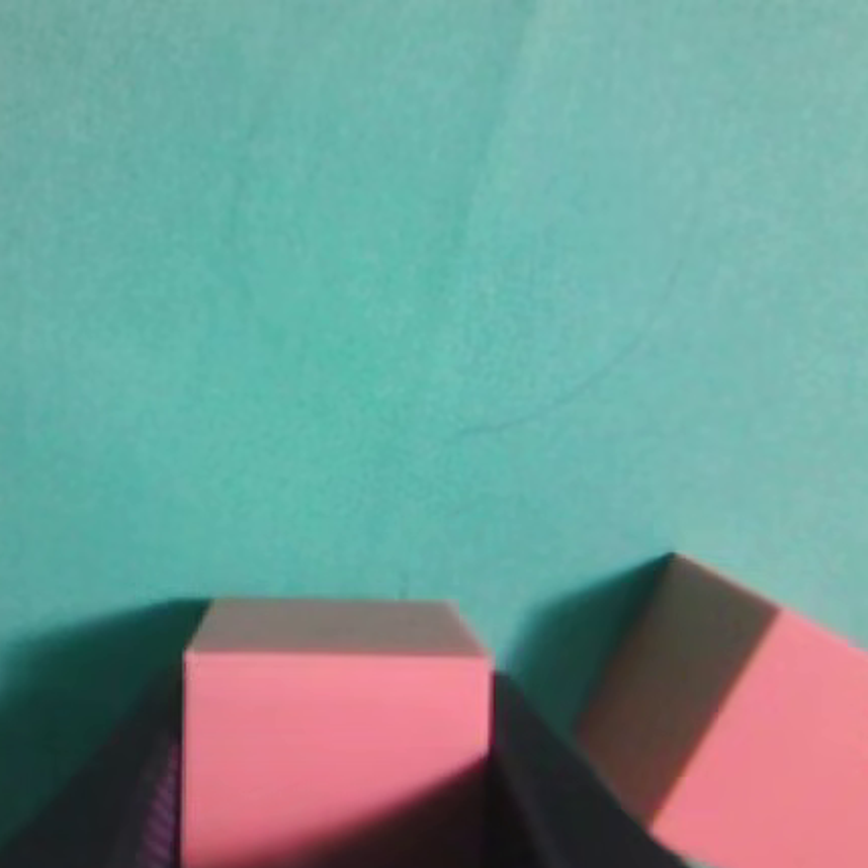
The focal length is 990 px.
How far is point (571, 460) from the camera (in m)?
0.14
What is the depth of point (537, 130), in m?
0.13
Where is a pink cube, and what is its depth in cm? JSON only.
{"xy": [777, 753], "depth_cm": 11.5}
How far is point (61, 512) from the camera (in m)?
0.14
